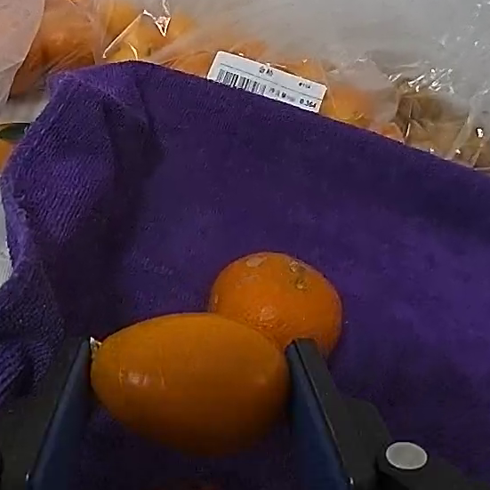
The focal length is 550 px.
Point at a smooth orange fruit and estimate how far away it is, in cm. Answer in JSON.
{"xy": [197, 383], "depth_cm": 9.9}
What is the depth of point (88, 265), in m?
0.151
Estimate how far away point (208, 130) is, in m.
0.227
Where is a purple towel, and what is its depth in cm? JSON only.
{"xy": [489, 308], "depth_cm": 22.0}
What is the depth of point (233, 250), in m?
0.203
